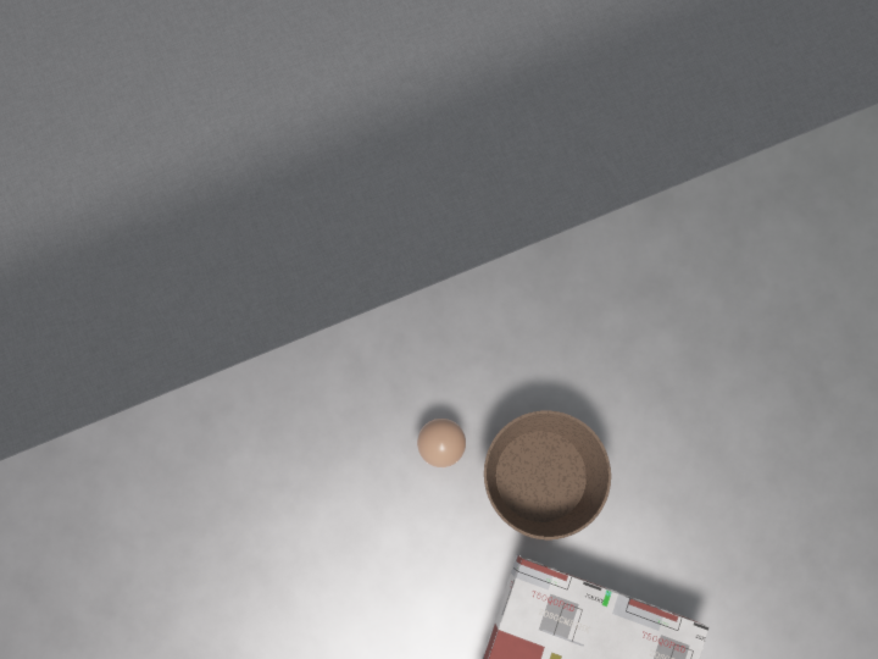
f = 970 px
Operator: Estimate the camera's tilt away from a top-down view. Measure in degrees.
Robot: 10°
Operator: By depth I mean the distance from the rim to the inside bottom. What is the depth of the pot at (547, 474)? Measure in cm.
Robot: 6.7cm
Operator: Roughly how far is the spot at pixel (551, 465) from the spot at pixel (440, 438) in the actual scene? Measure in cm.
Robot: 14.3cm
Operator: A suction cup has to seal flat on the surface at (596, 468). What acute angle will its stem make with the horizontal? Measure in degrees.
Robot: 13°
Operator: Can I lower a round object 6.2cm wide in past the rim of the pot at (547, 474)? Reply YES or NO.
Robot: YES
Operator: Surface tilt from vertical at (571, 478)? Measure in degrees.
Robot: 90°
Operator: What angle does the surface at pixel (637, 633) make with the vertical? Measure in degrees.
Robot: 90°
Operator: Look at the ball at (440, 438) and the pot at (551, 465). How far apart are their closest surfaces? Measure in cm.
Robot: 3.1cm
